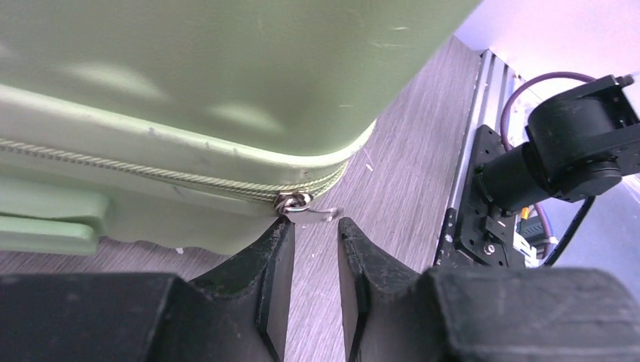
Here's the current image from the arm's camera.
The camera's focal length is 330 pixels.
**Which is further off, the spot at x=560, y=65 or the spot at x=302, y=290?
(A) the spot at x=560, y=65
(B) the spot at x=302, y=290**
A

**Judging from the image, how far is the spot at x=623, y=28 from the spot at x=263, y=22?
(A) 63.8 centimeters
(B) 41.2 centimeters**
A

**Identify the one closer to the camera: the spot at x=564, y=35 or the spot at x=263, y=22.
(A) the spot at x=564, y=35
(B) the spot at x=263, y=22**
B

**Between the spot at x=564, y=35 and the spot at x=55, y=213, what's the distance?
(A) 104.2 centimeters
(B) 66.1 centimeters**
B

**What is the depth value of the spot at x=55, y=213?
(A) 23.3 centimeters
(B) 47.7 centimeters
(C) 11.3 centimeters**
C

**Could you estimate how far the spot at x=623, y=28 is from the camera?
(A) 303.4 centimeters
(B) 162.9 centimeters
(C) 87.5 centimeters
(D) 47.0 centimeters**
D

**Camera-to-spot at x=500, y=165 range?
(A) 75.4 centimeters
(B) 165.4 centimeters
(C) 34.4 centimeters**
C

